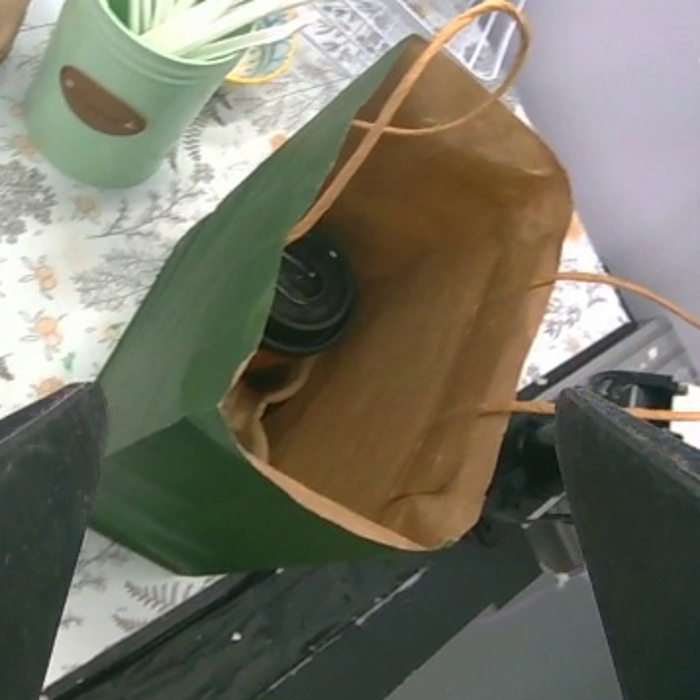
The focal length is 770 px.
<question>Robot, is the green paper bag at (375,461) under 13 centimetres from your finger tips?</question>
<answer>No</answer>
